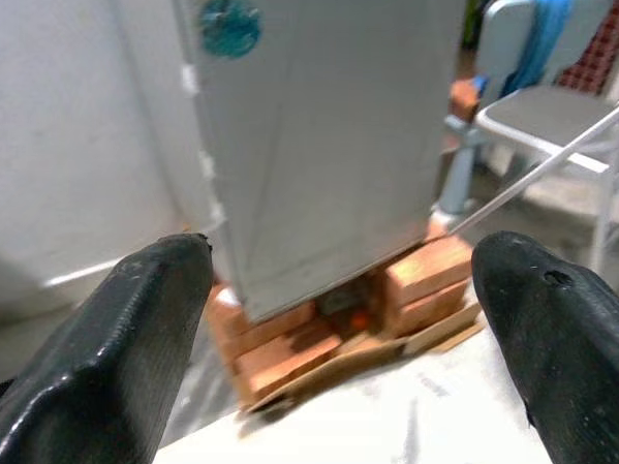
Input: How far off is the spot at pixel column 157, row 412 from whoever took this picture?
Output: approximately 7.2 centimetres
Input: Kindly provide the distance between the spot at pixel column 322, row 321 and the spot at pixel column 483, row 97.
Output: approximately 75.7 centimetres
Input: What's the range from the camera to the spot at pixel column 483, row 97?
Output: approximately 114.9 centimetres
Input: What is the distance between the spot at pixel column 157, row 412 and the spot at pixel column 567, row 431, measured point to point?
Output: approximately 6.8 centimetres
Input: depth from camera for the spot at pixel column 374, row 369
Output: approximately 91.5 centimetres
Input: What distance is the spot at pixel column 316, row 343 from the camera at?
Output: approximately 89.7 centimetres
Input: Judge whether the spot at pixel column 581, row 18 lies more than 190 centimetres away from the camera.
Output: nope
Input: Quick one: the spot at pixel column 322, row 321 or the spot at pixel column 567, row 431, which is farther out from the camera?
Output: the spot at pixel column 322, row 321
